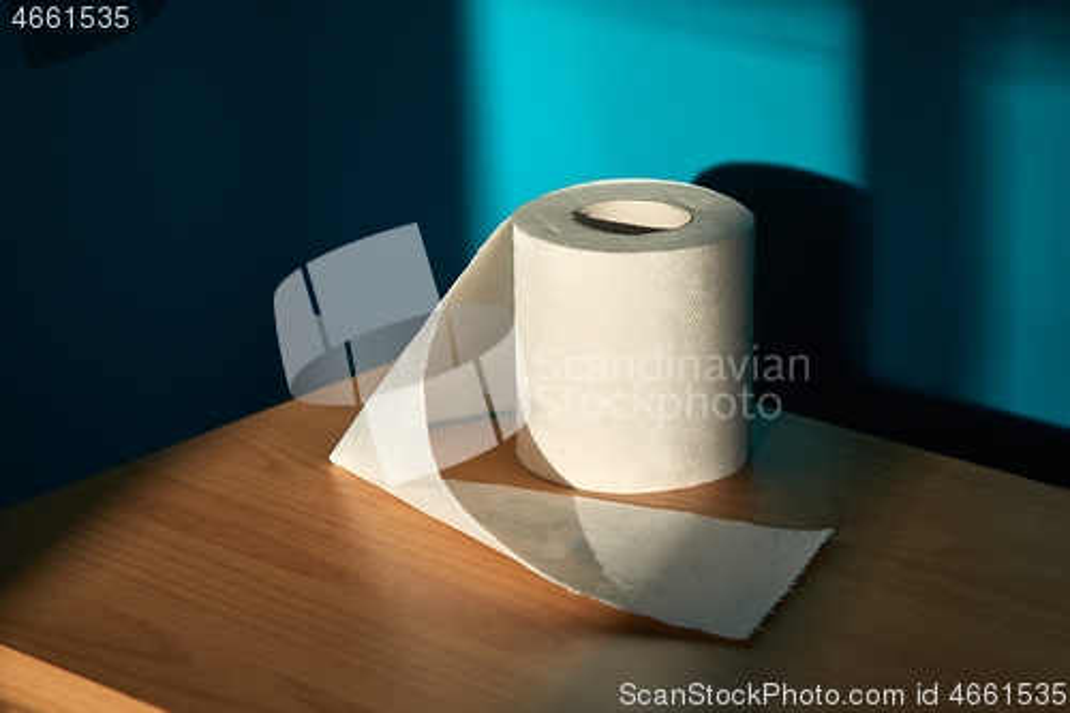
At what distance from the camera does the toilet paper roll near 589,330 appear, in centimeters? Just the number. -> 88.0
